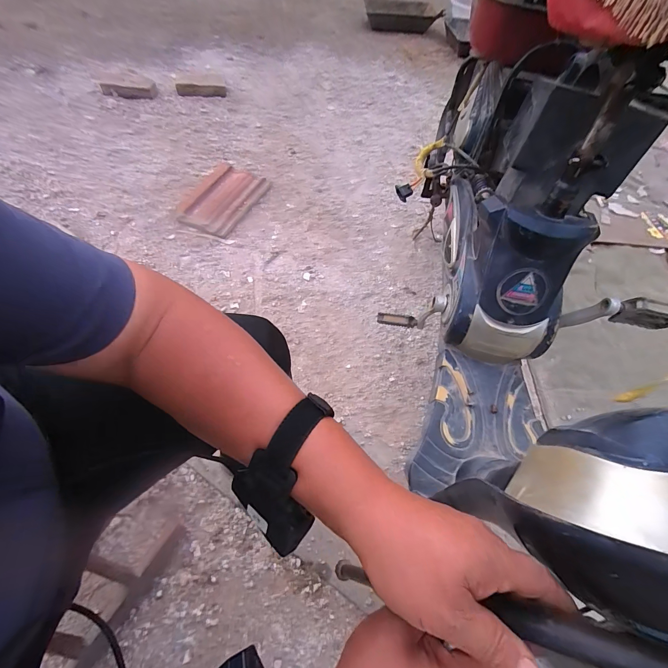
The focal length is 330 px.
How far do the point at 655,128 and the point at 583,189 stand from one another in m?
0.099

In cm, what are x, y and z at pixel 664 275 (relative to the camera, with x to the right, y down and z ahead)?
(115.6, -20.5, 114.6)

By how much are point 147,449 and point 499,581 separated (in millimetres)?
321

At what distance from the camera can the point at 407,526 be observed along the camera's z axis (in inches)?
7.94

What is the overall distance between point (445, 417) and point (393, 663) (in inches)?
16.84

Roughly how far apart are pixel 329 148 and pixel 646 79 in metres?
1.277

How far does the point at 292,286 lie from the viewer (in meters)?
1.040

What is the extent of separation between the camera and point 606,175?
0.486 meters

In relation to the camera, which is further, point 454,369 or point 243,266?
point 243,266

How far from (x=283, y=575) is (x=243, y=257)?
885 mm

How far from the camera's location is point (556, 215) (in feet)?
1.688

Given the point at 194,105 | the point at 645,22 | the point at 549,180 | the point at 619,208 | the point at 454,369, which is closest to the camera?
the point at 645,22

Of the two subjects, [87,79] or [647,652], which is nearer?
[647,652]

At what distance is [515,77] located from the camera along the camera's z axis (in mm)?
627

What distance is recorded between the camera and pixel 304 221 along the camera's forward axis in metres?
1.206

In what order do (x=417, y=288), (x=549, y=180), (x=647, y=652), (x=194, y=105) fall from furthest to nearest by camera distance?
1. (x=194, y=105)
2. (x=417, y=288)
3. (x=549, y=180)
4. (x=647, y=652)

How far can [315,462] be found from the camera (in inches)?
8.57

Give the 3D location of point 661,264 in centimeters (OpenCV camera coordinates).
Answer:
(116.7, -24.9, 116.8)

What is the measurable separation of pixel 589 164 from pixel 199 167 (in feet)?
4.372

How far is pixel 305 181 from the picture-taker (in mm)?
1336

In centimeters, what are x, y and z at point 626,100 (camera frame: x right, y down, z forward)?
(35.5, -28.4, 39.8)

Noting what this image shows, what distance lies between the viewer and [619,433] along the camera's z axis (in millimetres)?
239

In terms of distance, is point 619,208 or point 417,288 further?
point 619,208
